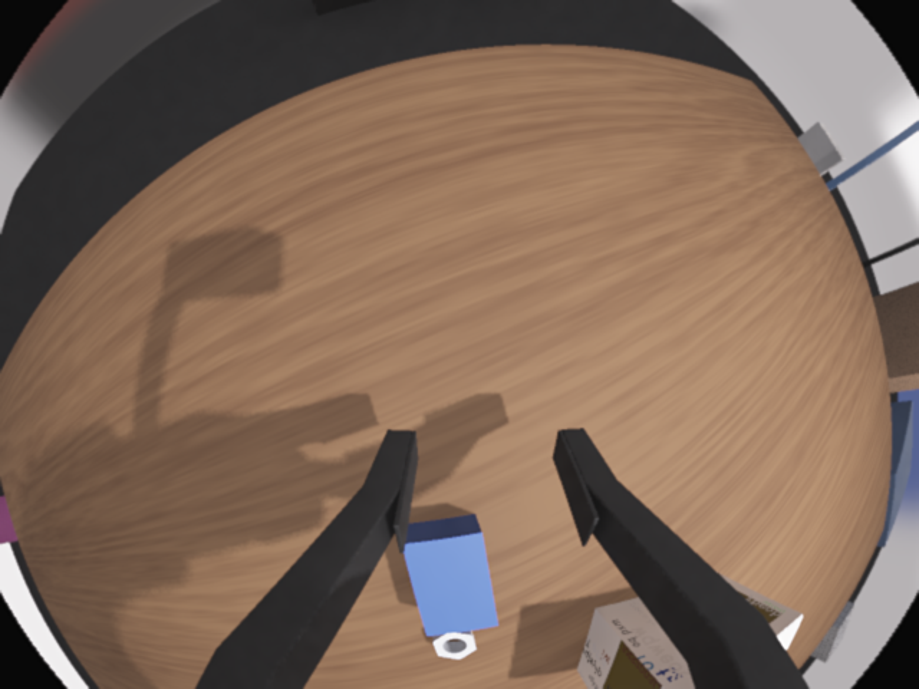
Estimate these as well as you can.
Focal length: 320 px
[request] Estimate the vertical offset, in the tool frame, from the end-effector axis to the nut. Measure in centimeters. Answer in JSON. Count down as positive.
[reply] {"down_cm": 12}
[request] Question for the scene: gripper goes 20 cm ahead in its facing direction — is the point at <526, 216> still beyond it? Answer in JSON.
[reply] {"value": false}
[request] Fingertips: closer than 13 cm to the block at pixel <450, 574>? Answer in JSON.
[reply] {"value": true}
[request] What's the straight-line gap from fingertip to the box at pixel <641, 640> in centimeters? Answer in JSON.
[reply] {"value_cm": 13}
